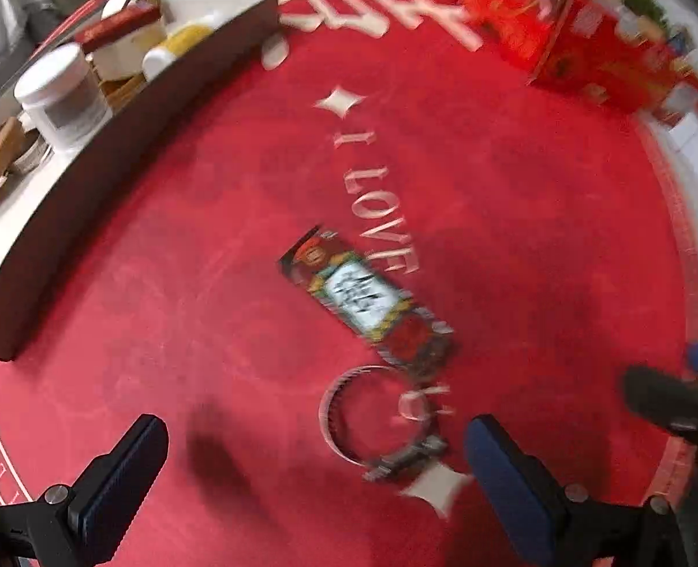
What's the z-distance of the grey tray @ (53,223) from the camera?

11.9 cm

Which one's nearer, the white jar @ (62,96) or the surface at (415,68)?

The white jar @ (62,96)

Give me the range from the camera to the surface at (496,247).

15.7 cm

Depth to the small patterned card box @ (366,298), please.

13.4 cm

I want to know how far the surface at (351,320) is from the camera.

13.1 cm

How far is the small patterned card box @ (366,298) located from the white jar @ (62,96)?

16.5 cm

